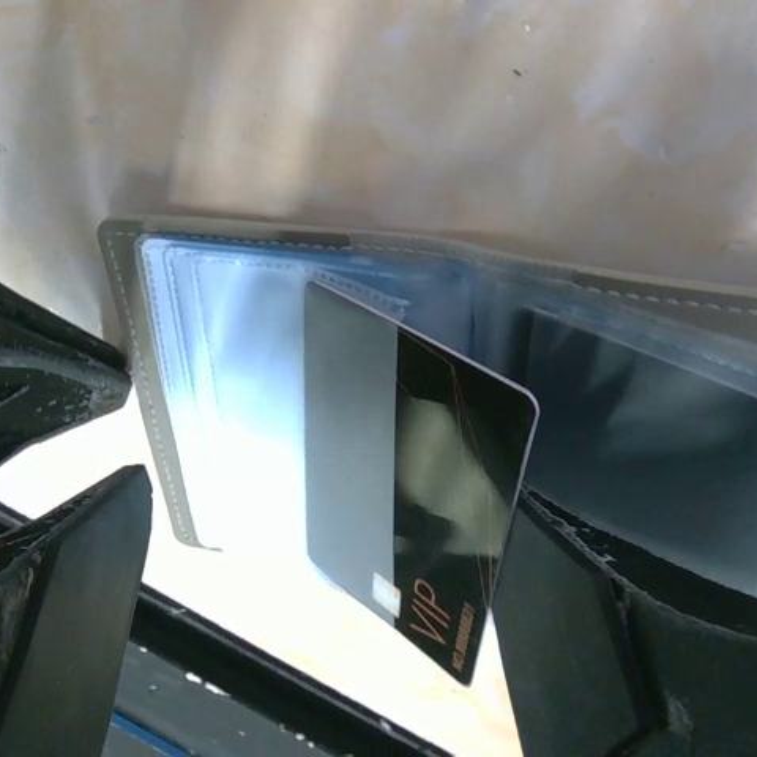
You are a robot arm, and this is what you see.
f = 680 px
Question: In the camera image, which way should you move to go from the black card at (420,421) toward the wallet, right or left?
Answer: Right.

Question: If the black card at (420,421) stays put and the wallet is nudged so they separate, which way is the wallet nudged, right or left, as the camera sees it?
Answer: Right.

